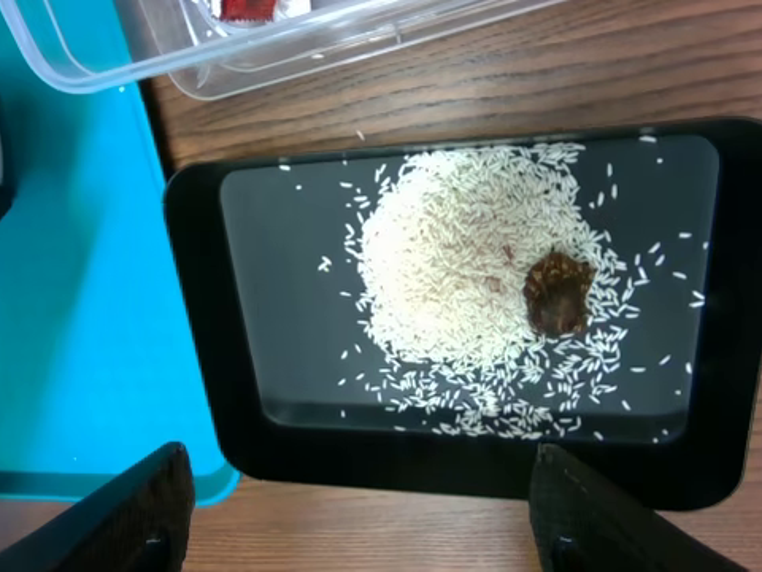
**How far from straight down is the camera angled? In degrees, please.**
23

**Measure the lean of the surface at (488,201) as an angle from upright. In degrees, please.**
87

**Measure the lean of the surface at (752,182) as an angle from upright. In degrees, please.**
8

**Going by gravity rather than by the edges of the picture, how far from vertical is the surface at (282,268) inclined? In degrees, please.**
89

